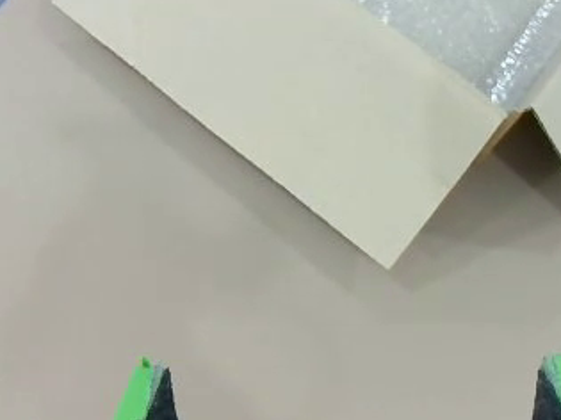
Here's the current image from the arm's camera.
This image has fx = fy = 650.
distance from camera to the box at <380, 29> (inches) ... 14.8
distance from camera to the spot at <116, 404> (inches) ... 17.3
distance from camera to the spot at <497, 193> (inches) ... 17.9
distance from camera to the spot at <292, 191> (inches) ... 17.1
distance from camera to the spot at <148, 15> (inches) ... 17.6
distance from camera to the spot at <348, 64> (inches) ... 15.4
